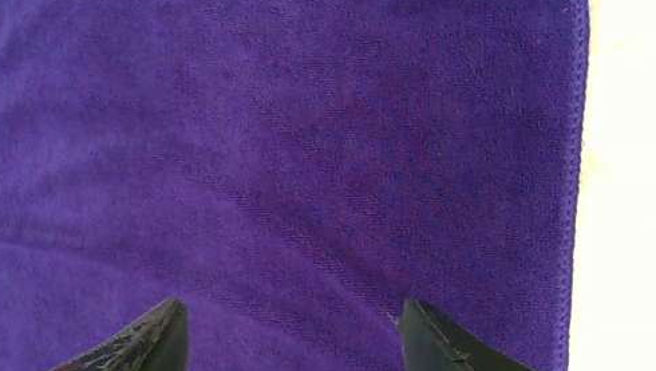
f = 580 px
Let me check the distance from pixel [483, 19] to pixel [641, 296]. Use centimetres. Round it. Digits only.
12
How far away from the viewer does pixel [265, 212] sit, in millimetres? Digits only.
261
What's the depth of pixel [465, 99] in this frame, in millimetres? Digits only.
226
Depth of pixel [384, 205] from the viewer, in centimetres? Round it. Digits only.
24
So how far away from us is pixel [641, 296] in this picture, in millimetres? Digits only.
209
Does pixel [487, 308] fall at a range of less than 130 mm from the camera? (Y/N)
N.
